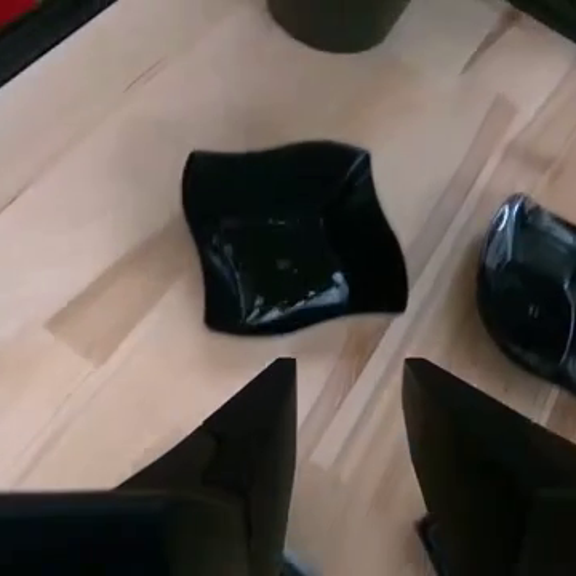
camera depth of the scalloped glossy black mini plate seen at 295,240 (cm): 22.7
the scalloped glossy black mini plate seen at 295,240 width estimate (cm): 8.5
